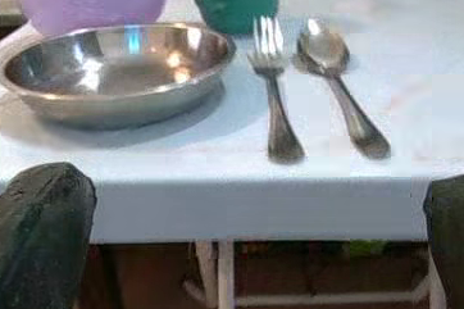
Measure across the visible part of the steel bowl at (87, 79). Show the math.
Physical size ~ 13.2 cm
Edge pixels: (9, 88), (225, 66)
Size in pixels = sqrt((225 - 9)**2 + (88 - 66)**2) = 217 px
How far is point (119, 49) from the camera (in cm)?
41.9
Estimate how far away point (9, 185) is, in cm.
8.7
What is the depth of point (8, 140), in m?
0.323
